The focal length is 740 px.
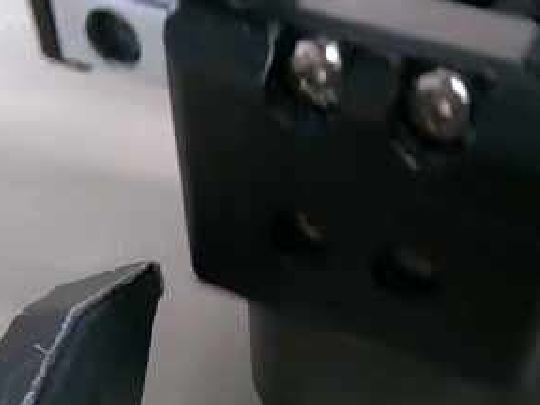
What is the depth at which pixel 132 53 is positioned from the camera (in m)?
0.079

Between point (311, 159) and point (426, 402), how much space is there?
3.7 centimetres

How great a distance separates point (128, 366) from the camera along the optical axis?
0.088 m

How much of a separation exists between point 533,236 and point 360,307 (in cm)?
1.9

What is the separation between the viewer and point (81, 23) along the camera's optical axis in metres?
0.078

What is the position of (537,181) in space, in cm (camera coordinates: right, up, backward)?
(1.9, 0.2, -5.3)

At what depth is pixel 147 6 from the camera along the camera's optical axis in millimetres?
74

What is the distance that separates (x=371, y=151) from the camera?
0.190 ft

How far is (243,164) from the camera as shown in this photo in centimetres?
6.5

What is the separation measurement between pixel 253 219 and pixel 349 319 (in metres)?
0.013

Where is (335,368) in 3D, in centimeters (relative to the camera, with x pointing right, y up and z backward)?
(0.8, -1.9, -8.4)

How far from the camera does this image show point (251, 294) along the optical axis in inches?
2.90

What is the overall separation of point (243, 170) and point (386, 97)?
1.5cm

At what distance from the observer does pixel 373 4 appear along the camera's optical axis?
2.44 inches

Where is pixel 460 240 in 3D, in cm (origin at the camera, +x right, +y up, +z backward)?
(1.5, -0.3, -5.9)

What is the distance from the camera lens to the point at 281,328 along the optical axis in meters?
0.088

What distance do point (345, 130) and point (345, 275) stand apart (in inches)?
0.57
